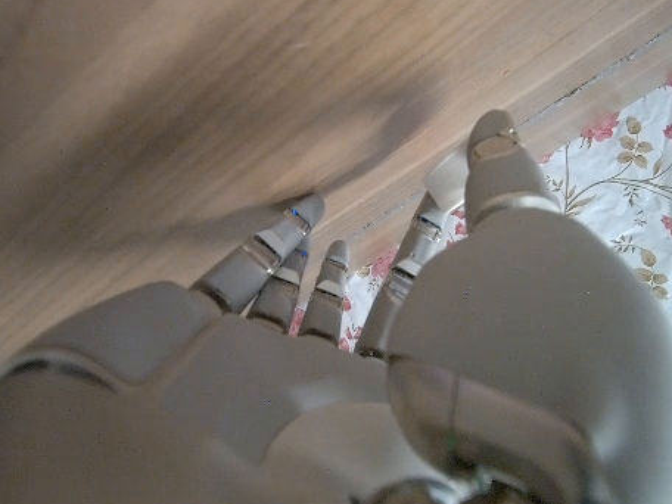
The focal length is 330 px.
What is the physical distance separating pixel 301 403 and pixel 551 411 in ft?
0.13

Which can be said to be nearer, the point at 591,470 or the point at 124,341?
the point at 591,470

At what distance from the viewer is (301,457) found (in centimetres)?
5.4

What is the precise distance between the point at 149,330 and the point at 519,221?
7.4 cm

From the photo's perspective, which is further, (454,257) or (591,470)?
(454,257)

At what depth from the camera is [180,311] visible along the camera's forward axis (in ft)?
0.23

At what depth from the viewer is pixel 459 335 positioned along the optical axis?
51 mm

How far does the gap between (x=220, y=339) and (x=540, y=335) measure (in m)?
0.06

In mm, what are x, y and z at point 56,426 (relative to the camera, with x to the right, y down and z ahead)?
(-40, 23, 48)

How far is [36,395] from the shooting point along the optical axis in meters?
0.05

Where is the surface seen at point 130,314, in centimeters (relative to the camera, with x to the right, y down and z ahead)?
(-4.0, 1.1, 6.5)

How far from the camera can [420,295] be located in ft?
0.19

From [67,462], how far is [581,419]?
7.0cm

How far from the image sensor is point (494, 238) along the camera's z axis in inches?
2.36

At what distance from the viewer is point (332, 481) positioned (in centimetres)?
5.2

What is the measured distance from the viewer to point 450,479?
0.05 m

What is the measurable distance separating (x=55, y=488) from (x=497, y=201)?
89mm

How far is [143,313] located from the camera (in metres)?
0.07

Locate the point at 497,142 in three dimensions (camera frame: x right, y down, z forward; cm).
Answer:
(4.6, -2.9, 9.2)

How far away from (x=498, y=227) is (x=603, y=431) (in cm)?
3.3
